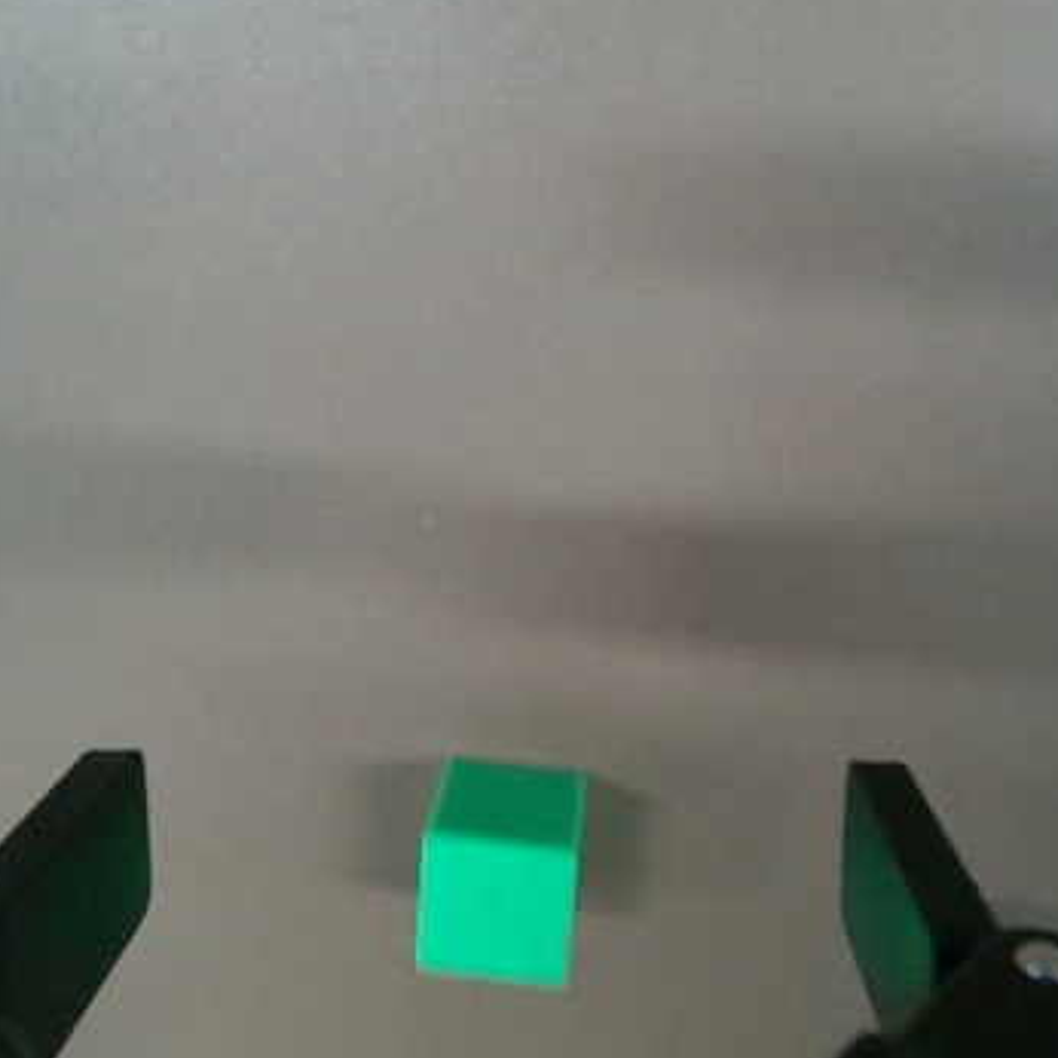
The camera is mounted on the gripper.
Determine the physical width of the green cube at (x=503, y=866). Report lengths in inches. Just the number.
1.4
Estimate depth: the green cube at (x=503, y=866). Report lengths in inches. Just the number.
10.5
